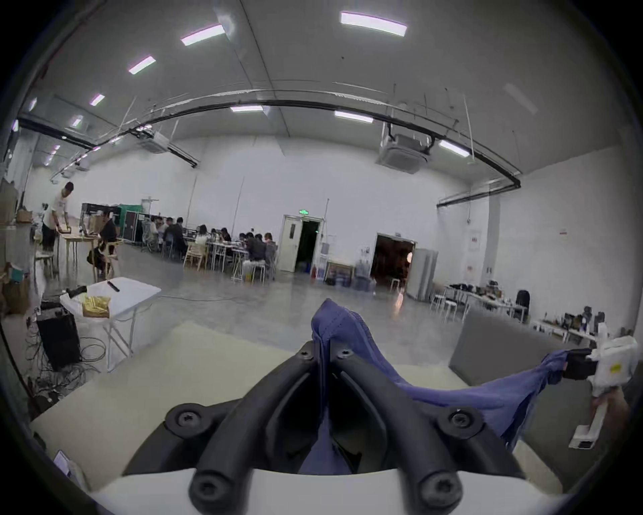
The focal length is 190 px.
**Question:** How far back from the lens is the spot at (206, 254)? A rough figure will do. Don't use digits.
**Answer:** Fifteen feet

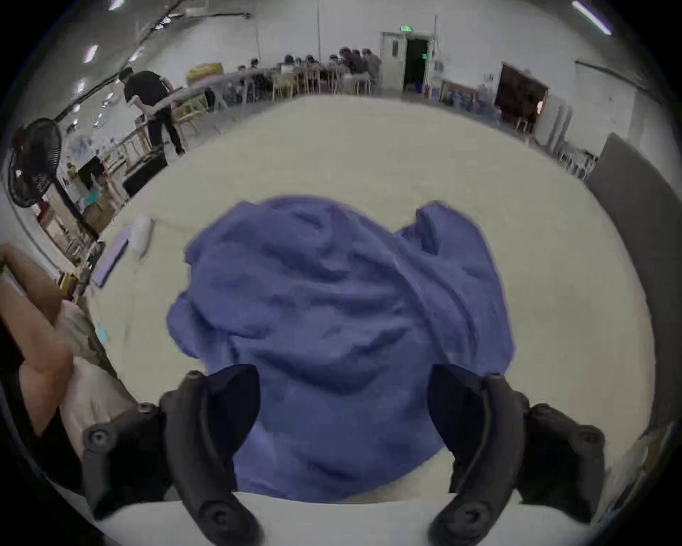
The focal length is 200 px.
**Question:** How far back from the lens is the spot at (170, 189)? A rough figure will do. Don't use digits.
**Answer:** One foot

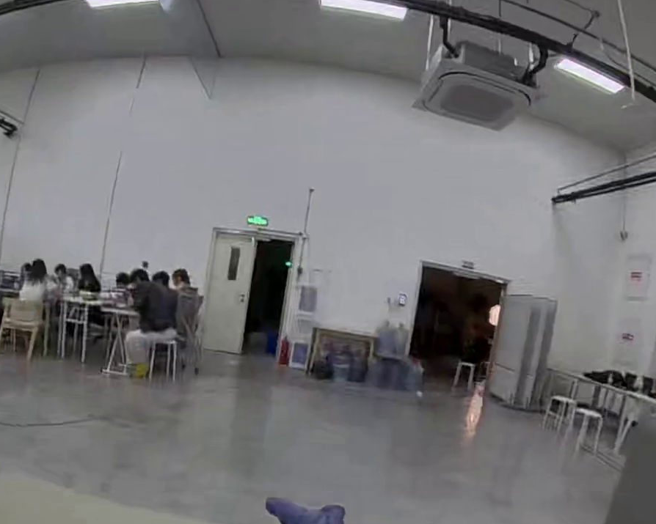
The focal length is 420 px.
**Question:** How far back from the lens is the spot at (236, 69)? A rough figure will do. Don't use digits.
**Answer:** Twenty-three feet

